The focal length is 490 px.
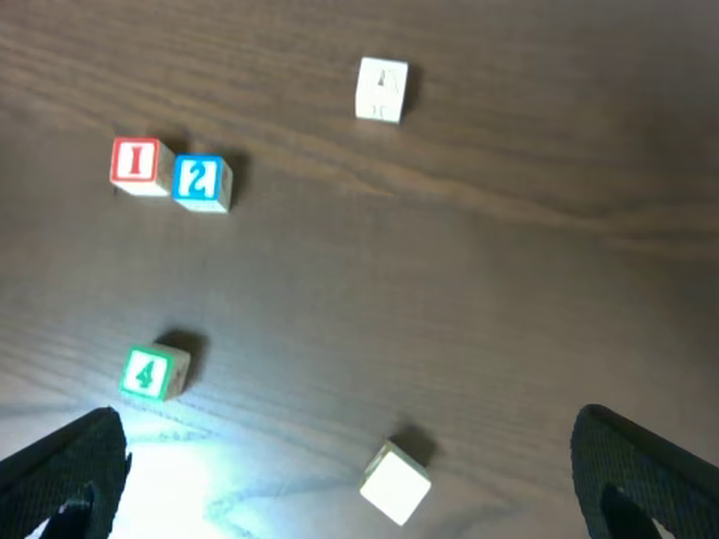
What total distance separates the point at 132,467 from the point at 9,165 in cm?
23.0

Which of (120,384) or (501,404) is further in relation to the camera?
(501,404)

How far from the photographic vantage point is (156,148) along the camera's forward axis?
0.30 meters

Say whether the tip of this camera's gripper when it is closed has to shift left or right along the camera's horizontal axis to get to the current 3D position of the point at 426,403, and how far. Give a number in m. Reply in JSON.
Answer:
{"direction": "right", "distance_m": 0.046}

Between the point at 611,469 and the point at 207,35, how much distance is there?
14.54 inches

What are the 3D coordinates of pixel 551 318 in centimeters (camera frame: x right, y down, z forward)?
(12.6, 3.2, 32.3)

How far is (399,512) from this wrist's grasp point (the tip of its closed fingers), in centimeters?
21.4

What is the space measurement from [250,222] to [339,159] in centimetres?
7.5

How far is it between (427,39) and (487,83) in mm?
53

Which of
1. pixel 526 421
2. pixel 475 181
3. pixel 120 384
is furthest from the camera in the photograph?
pixel 475 181

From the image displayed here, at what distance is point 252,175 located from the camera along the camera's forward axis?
1.098 ft

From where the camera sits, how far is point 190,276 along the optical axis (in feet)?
1.07

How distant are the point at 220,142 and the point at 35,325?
17.9 cm

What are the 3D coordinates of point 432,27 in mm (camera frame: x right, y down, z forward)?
(52, -174, 349)

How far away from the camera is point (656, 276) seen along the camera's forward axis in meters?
0.33

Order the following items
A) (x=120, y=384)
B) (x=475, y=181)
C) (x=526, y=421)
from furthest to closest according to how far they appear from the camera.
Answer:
(x=475, y=181) → (x=526, y=421) → (x=120, y=384)

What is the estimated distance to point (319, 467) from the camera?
31.0 centimetres

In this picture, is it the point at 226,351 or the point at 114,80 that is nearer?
the point at 226,351

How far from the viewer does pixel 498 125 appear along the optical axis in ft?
1.11

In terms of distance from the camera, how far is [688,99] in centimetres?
34.2

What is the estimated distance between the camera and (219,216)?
0.33 metres

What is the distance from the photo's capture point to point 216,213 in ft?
1.09

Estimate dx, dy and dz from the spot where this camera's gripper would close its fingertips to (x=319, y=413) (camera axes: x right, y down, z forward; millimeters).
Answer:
(-22, 59, 220)

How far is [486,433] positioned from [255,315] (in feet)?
0.55

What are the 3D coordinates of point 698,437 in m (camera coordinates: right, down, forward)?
(0.214, 0.106, 0.312)

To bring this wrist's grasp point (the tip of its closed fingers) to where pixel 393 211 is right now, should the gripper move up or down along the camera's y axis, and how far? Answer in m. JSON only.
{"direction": "up", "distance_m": 0.074}

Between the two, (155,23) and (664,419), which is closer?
(664,419)
